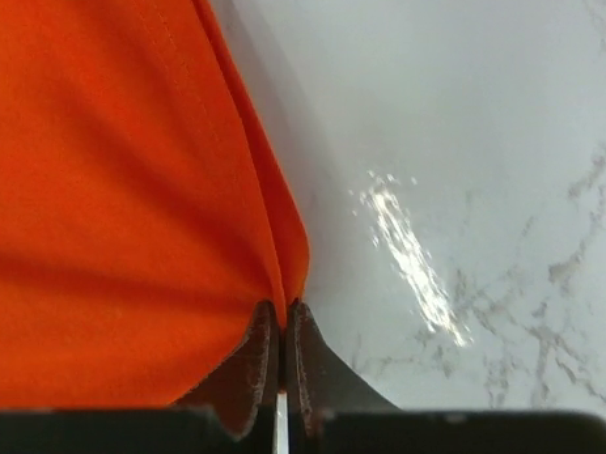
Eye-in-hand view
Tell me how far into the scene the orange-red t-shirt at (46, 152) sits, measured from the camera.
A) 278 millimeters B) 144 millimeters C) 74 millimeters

B) 144 millimeters

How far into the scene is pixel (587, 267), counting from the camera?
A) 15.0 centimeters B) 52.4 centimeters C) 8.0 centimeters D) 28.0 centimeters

A) 15.0 centimeters

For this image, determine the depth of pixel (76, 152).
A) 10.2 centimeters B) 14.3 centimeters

B) 14.3 centimeters

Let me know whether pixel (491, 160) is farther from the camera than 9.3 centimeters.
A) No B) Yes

B) Yes

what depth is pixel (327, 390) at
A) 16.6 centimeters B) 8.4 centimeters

B) 8.4 centimeters

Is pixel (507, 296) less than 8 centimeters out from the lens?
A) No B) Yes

A) No

